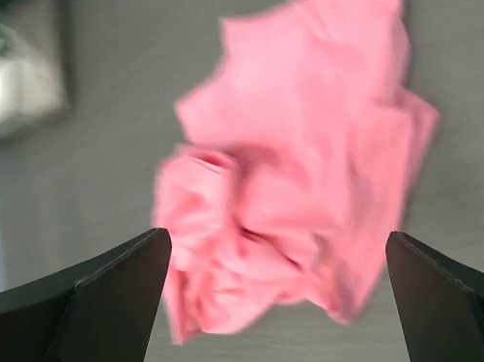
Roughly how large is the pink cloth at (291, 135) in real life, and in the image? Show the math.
True size ~ 24.9 cm
Endpoints: (274, 9), (314, 302)
Size in the image = sqrt((314 - 274)**2 + (302 - 9)**2) = 296 px
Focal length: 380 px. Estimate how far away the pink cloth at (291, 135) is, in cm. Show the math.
Depth = focal length * true size / size in the image = 380 * 24.9 / 296 = 32.0 cm
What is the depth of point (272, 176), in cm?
32.9
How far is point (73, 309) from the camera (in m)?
0.082
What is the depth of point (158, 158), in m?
0.412
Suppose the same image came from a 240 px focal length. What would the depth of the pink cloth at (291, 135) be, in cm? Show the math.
Depth = focal length * true size / size in the image = 240 * 24.9 / 296 = 20.2 cm
